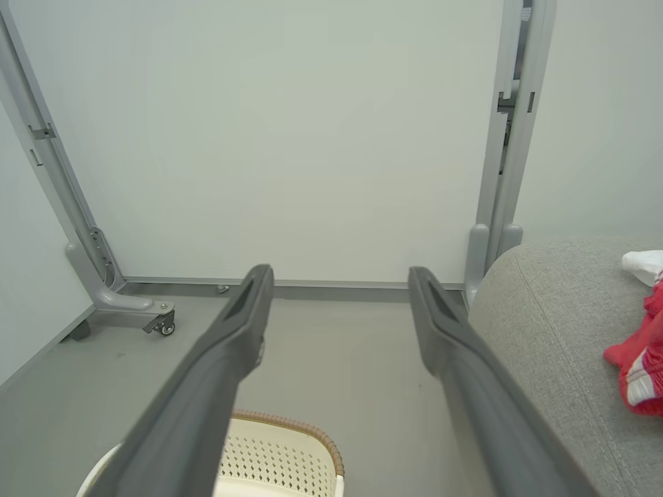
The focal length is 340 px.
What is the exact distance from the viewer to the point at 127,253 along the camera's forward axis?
2.940 feet

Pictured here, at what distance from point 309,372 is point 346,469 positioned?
206 millimetres

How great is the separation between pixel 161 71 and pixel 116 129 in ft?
0.58

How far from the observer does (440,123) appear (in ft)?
2.08

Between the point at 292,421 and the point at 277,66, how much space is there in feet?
1.96

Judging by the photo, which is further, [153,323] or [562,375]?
[153,323]

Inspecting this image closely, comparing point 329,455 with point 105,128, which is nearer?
point 329,455

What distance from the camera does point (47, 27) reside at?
635 mm

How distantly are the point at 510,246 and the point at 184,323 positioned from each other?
796 mm

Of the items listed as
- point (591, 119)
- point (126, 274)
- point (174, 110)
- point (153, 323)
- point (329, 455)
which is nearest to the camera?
point (329, 455)

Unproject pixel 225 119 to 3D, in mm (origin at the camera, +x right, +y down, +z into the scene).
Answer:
(-215, -264, 685)

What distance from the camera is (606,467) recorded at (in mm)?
222

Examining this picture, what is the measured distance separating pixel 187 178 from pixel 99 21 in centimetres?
33.3

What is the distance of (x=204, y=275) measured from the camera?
89.6 cm

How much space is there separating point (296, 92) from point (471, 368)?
66.2 centimetres

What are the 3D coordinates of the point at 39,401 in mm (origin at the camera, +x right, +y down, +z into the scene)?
(-612, 322, 682)

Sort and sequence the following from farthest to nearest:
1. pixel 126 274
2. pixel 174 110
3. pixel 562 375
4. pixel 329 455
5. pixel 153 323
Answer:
pixel 126 274 > pixel 153 323 > pixel 174 110 > pixel 329 455 > pixel 562 375

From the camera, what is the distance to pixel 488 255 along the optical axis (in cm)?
74.2

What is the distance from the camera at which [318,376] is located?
68.7 centimetres

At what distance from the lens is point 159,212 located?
0.82 metres

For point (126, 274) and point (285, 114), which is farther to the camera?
point (126, 274)

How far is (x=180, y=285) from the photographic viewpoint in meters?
1.02

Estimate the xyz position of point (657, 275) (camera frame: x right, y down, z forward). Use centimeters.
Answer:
(29.7, 2.5, 30.0)
